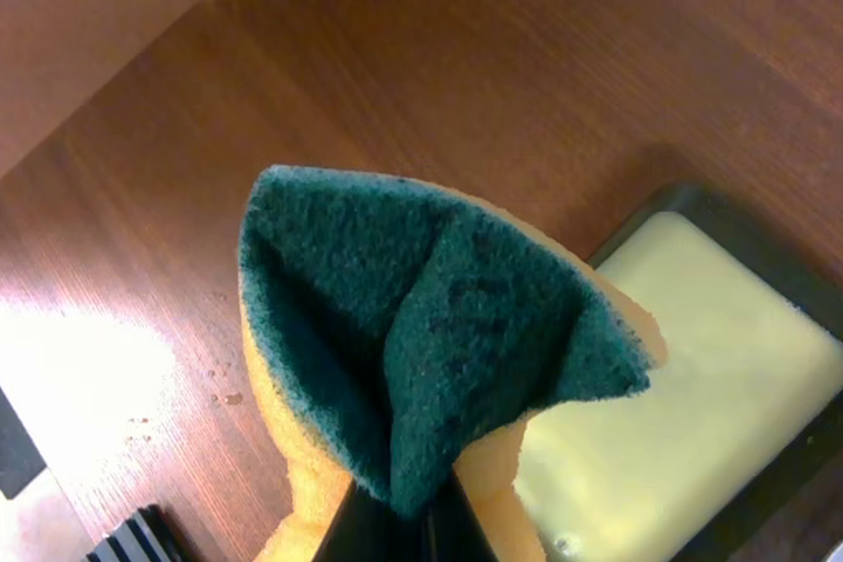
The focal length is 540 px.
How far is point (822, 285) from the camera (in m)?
0.357
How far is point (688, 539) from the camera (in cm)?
35.8
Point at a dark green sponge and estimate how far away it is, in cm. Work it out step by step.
Position in the image: (433, 329)
Opposite edges: (276, 378), (528, 239)
Apparent size = √((528 − 276)² + (378 − 239)²) = 288 px
Real size ≈ 4.6 cm
Distance from the camera = focal length × real size / apparent size = 540 × 4.6 / 288 = 8.6 cm
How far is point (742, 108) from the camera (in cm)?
41.9
